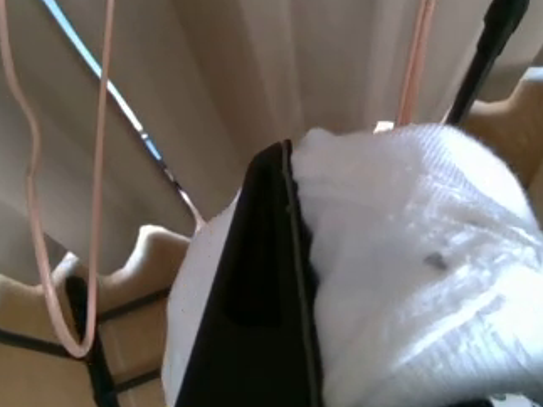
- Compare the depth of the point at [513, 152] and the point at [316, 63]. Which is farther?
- the point at [513, 152]
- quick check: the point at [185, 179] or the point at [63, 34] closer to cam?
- the point at [63, 34]
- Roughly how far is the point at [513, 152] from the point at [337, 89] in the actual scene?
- 56.0 centimetres
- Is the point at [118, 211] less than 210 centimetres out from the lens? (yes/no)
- yes
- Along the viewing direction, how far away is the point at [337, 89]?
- 103.3 centimetres
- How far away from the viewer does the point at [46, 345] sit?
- 101.0 centimetres
